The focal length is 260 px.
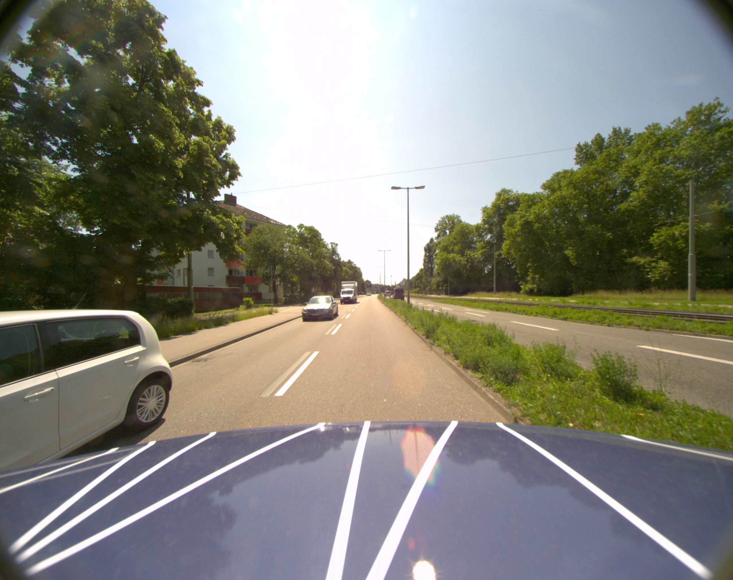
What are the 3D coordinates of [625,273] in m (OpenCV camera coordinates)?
(32.99, -2.52, 32.89)

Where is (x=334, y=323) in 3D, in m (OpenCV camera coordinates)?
(-1.86, 1.70, 14.38)

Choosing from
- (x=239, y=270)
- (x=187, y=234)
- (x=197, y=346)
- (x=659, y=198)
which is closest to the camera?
(x=197, y=346)

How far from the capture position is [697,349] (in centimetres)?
698

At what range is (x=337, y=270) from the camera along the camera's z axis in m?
60.7

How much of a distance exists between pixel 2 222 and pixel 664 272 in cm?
5380

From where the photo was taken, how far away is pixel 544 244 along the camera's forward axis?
41809 mm

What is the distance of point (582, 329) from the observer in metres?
11.2

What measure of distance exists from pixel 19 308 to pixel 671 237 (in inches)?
1953

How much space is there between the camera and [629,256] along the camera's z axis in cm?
3343

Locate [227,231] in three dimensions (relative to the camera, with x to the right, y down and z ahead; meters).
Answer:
(-8.13, -3.53, 14.91)

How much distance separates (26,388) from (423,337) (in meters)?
7.73

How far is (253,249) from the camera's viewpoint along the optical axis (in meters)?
32.4

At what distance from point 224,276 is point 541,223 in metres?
51.5

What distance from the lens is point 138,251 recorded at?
14.8 meters

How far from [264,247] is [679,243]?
46861mm

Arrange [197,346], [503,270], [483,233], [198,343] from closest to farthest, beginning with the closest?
[197,346]
[198,343]
[503,270]
[483,233]

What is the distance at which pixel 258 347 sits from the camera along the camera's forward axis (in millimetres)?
8480

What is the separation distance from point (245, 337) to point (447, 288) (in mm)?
74908

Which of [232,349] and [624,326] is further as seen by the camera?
[624,326]

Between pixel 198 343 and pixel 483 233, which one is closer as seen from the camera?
pixel 198 343

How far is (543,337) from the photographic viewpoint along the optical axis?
9080 millimetres

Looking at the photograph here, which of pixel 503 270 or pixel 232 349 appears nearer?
pixel 232 349
